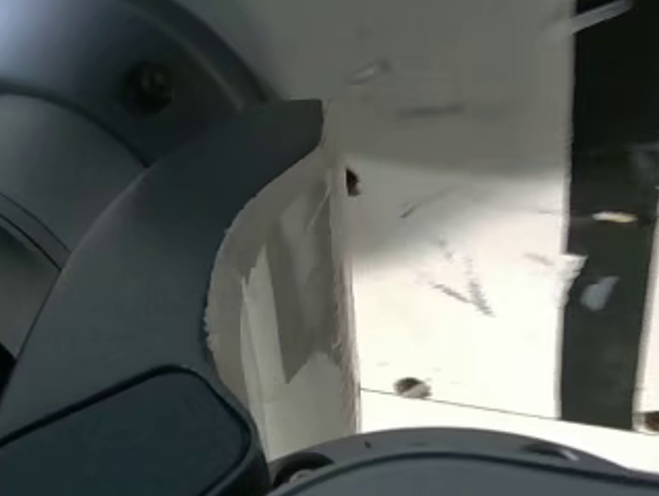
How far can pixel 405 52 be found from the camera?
0.557ft

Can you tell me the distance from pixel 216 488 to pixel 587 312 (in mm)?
151

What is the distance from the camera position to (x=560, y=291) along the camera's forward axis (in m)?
0.197

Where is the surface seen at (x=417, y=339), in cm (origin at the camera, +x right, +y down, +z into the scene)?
(2.4, 2.4, 22.1)

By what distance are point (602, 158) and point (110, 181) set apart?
0.347ft

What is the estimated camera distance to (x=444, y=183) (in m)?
0.188

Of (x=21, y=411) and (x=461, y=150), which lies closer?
(x=21, y=411)

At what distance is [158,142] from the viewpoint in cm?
18.2

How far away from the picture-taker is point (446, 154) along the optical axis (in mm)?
182

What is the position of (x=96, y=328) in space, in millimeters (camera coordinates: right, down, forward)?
(-23, 8, 80)

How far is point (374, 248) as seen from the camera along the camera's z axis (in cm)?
20.6

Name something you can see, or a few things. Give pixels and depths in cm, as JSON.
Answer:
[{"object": "narrow black strip", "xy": [631, 102], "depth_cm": 16.2}]

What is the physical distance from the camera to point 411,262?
20.5cm

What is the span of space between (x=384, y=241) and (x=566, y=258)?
4.4 centimetres

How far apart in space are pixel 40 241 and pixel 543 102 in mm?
105

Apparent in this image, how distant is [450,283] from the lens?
0.206 m

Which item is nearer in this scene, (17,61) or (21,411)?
(21,411)

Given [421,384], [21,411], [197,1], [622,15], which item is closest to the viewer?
[21,411]
